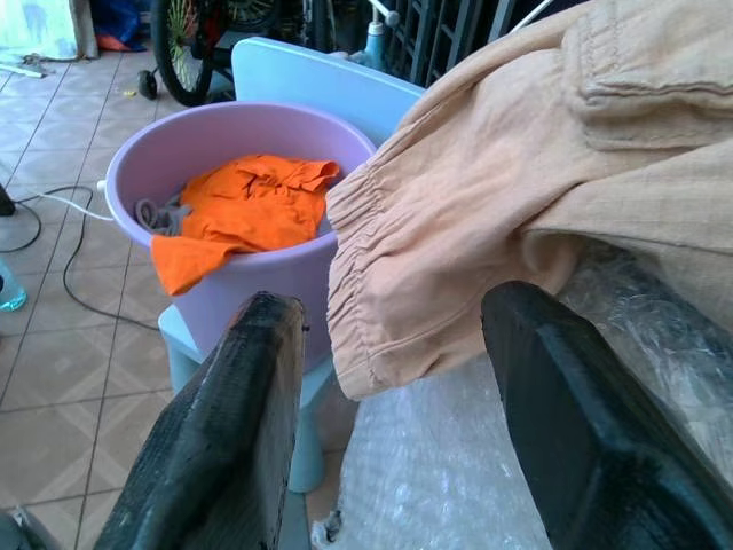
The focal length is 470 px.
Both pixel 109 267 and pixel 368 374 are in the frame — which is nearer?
pixel 368 374

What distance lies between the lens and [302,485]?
813 mm

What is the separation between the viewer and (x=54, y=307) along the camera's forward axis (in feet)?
3.434

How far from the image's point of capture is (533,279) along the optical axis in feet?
0.394

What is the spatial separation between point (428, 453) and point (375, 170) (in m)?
0.114

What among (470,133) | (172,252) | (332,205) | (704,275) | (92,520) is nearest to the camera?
(704,275)

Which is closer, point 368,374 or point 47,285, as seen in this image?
point 368,374

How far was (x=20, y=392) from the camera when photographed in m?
0.915

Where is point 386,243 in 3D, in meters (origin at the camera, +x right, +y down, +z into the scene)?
(0.007, -0.008, 0.164)

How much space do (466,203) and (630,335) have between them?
2.16 inches

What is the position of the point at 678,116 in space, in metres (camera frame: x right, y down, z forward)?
(0.065, -0.031, 0.095)

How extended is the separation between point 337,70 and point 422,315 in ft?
1.924

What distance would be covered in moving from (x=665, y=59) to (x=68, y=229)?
4.603 feet

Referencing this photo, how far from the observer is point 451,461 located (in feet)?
0.538

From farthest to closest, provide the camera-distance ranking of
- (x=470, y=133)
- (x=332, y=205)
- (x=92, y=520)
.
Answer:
(x=92, y=520)
(x=332, y=205)
(x=470, y=133)

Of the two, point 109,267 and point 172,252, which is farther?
point 109,267

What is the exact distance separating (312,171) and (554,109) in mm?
536

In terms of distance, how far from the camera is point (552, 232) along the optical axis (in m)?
0.109

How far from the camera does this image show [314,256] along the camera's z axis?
45.6 cm

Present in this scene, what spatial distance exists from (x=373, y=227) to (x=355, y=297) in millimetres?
28

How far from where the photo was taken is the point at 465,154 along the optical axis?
0.156 meters

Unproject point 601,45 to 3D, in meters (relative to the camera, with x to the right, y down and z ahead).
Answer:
(0.057, -0.054, 0.111)

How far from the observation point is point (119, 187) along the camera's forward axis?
491 mm
